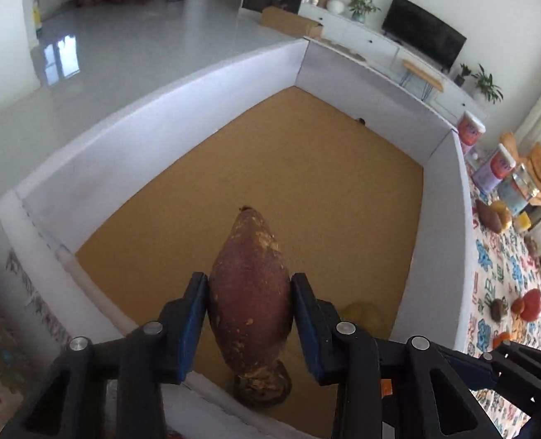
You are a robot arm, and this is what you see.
the sweet potato seen at (x=249, y=287) distance from viewpoint	9.3cm
the box seen at (x=439, y=205) distance from viewpoint	26.7cm
the surface at (x=434, y=202) distance from viewpoint	28.9cm
the surface at (x=174, y=287) distance from viewpoint	19.3cm
the surface at (x=225, y=147) distance from viewpoint	29.1cm
the surface at (x=258, y=177) distance from viewpoint	27.8cm
Euclidean the sweet potato seen at (x=249, y=287)–the box seen at (x=439, y=205)	28.3cm
the surface at (x=290, y=104) / the surface at (x=258, y=177) distance	17.9cm
